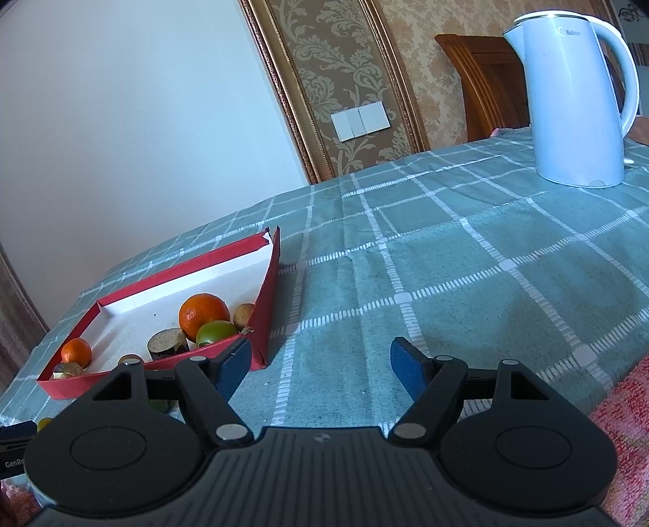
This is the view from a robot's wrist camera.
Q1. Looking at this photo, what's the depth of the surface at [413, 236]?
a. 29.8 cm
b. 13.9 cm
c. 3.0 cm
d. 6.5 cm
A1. a

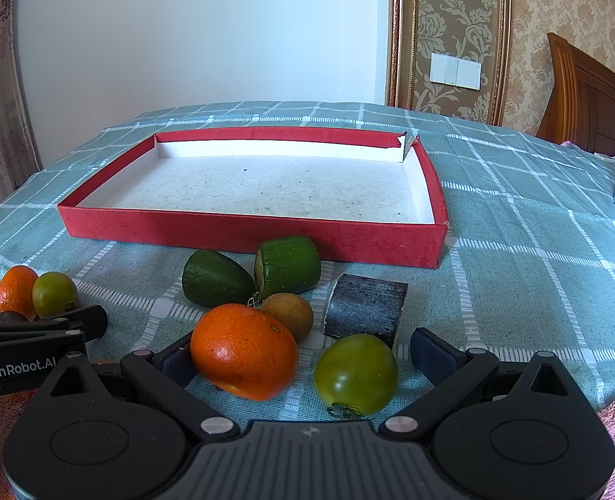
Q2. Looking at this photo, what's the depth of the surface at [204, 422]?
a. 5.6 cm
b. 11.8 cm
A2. a

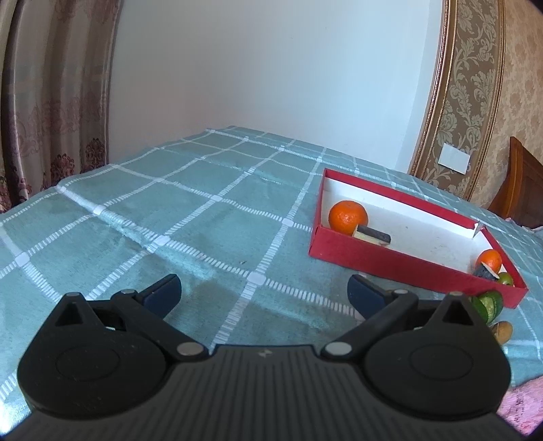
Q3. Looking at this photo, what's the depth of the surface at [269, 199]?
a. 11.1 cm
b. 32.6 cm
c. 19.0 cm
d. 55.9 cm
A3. b

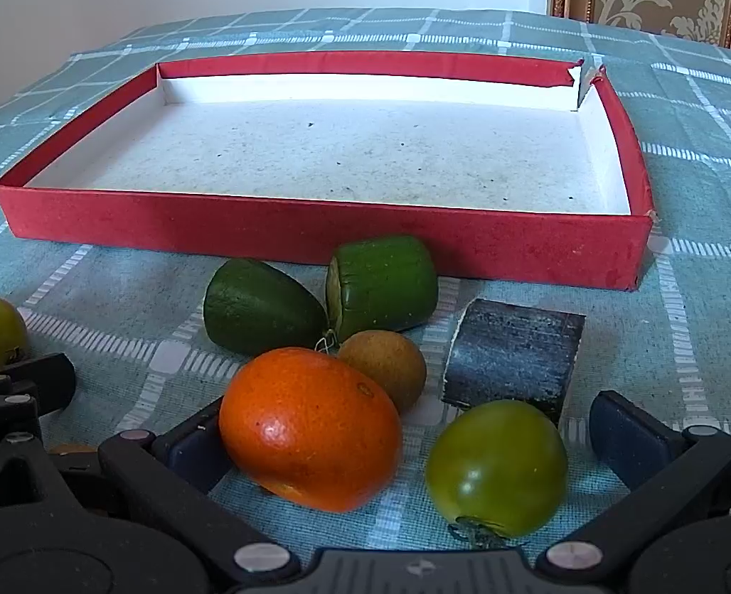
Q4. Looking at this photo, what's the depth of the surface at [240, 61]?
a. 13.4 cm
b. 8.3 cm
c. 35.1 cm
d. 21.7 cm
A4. c

